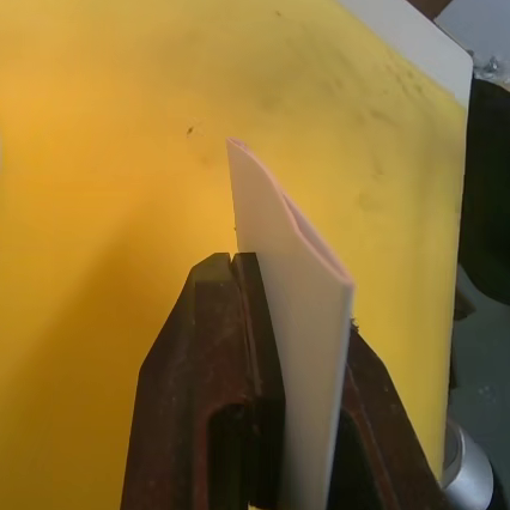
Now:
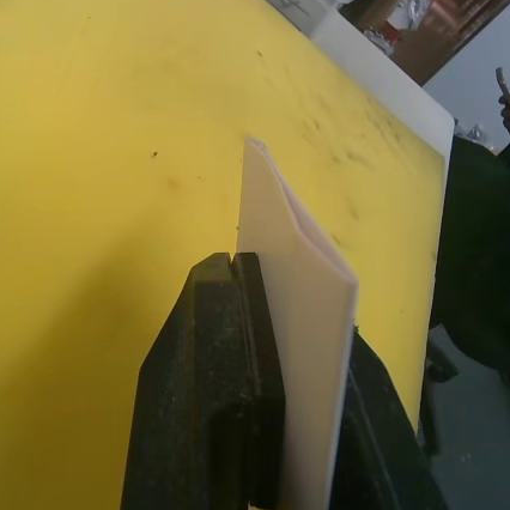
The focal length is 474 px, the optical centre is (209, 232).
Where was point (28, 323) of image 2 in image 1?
[99, 304]
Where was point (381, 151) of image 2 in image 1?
[403, 104]
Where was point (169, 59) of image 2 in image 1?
[192, 29]
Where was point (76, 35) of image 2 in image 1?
[102, 14]
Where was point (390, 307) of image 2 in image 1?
[419, 261]
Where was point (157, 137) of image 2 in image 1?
[190, 112]
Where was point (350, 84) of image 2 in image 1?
[368, 35]
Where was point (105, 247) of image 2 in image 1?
[157, 226]
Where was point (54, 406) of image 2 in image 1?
[132, 376]
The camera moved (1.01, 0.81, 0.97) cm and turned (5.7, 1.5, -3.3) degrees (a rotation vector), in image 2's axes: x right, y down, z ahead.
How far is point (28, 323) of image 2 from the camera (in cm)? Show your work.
In image 1: (99, 304)
Lens distortion: small
Without the rotation = (99, 304) rotated by (-5.7, -1.5, 3.3) degrees = (78, 347)
Parallax in x = 78 − 28 = 50 px
Pixels from centre = 78 − 209 = -131 px
Depth = (focal length × move right − pixels from centre × move ahead) / parallax = (474 × 1.01 − (-131) × 0.97) / 50 = (478.74 − (-127.07)) / 50 = 605.81 / 50 = 12.1 cm
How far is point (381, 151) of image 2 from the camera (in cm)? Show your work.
In image 1: (403, 104)
Lens distortion: small
Without the rotation = (403, 104) rotated by (-5.7, -1.5, 3.3) degrees = (390, 165)
Parallax in y = 165 − 151 = 14 px
Pixels from centre = 165 − 232 = -67 px
Depth = (focal length × move down − pixels from centre × move ahead) / parallax = (474 × 0.81 − (-67) × 0.97) / 14 = (383.94 − (-64.99)) / 14 = 448.93 / 14 = 32.1 cm
